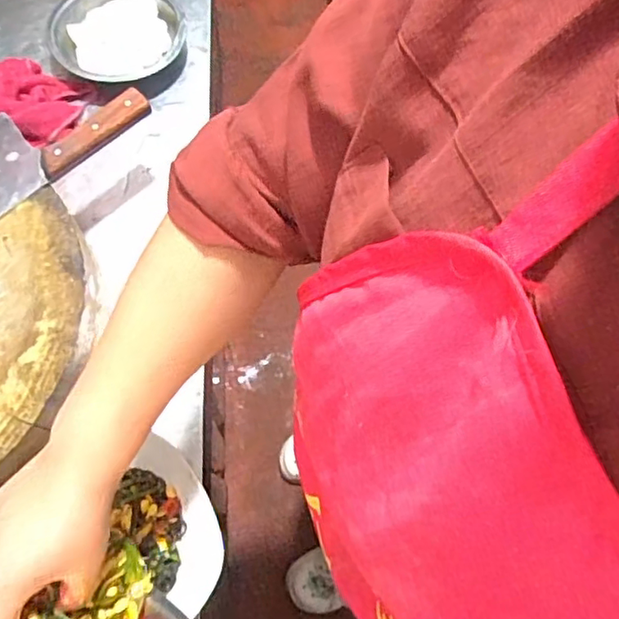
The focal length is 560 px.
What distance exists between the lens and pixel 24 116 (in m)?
0.601

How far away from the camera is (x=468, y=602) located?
0.218 metres

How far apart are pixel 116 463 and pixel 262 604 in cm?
97.1

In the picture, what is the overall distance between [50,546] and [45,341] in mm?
182

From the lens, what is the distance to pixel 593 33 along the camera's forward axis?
6.33 inches

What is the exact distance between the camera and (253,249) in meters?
0.328

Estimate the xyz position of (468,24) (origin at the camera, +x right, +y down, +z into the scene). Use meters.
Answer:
(0.056, -0.101, 0.190)

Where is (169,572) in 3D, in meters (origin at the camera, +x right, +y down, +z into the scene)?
(-0.116, 0.214, 0.484)

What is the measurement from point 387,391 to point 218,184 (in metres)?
0.154

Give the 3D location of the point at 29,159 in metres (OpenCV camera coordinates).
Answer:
(-0.269, -0.146, 0.524)

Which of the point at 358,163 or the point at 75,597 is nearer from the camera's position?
the point at 358,163

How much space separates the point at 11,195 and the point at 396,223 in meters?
0.438

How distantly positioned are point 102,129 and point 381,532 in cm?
45.2

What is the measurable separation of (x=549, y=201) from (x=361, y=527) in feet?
0.562

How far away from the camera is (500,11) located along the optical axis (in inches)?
7.25

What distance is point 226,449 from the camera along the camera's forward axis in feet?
4.100

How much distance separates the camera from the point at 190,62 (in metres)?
0.713

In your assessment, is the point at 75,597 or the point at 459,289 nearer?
the point at 459,289

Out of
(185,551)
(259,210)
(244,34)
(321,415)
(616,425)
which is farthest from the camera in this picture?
(244,34)

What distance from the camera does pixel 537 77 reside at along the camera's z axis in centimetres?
17.1

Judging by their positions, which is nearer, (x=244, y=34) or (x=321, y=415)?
(x=321, y=415)

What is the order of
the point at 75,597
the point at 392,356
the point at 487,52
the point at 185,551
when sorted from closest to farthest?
the point at 487,52
the point at 392,356
the point at 75,597
the point at 185,551

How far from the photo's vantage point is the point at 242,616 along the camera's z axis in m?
1.184
